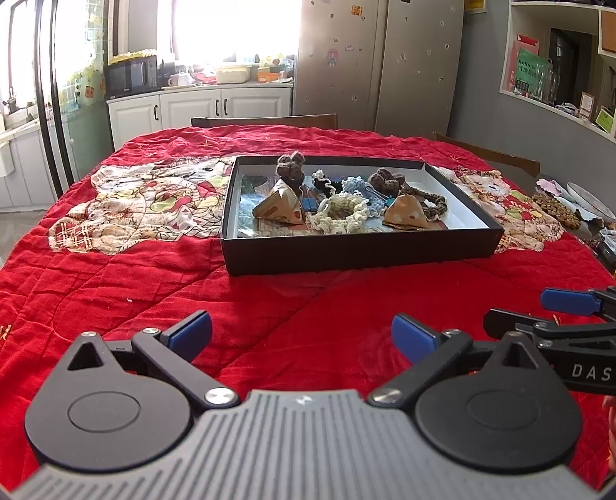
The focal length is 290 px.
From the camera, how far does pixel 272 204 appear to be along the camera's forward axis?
0.995ft

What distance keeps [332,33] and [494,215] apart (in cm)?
127.6

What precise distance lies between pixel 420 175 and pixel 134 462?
0.51 metres

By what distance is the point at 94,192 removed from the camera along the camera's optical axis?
374 mm

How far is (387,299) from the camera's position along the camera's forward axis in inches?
9.74

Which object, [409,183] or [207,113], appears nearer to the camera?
[409,183]

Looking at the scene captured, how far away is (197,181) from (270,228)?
0.19 m

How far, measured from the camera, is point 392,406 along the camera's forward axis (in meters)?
0.06

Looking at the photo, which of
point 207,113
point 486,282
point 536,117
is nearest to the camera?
point 486,282

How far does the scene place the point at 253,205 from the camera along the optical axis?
0.35m

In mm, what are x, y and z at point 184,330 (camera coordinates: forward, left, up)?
(110, 51, -37)

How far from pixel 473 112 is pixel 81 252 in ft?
5.64

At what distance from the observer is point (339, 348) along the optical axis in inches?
7.97

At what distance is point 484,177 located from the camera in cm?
54.0

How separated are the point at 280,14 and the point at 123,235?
219.1cm

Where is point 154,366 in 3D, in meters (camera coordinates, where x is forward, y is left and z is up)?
(0.072, 0.046, -0.037)

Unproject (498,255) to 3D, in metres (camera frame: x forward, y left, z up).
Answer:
(0.308, -0.248, -0.015)

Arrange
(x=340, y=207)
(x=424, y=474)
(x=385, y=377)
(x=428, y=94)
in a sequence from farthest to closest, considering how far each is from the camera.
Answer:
(x=428, y=94)
(x=340, y=207)
(x=385, y=377)
(x=424, y=474)

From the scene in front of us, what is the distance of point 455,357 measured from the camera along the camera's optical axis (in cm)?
7.6

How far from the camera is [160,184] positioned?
0.41m

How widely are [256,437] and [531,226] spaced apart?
52.6 cm

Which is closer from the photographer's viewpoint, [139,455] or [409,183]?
[139,455]

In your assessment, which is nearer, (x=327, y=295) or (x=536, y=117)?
(x=327, y=295)
